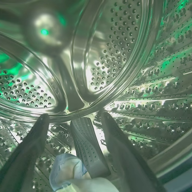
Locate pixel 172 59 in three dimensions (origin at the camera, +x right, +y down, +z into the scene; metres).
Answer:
(0.146, -0.072, 0.268)

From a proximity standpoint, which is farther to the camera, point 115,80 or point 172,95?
point 115,80

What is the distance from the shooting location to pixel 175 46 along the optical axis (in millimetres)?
260

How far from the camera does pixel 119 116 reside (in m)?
0.34

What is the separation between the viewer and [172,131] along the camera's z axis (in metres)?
0.24

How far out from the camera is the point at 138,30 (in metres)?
0.30

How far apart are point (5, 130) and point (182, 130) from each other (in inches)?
13.90

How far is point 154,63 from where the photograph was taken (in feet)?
1.00

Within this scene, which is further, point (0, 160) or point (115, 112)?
point (115, 112)

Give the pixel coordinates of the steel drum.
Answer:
[1,80]

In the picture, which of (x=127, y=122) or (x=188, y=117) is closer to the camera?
(x=188, y=117)

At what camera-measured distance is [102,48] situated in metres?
0.32

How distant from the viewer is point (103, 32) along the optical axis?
292 millimetres

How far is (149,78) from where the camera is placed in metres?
0.32

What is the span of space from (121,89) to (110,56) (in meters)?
0.09

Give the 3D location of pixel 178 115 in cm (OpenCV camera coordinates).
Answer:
(14.0, 3.2, 24.0)

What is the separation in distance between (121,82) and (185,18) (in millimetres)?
181

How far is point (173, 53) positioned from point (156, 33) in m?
0.06
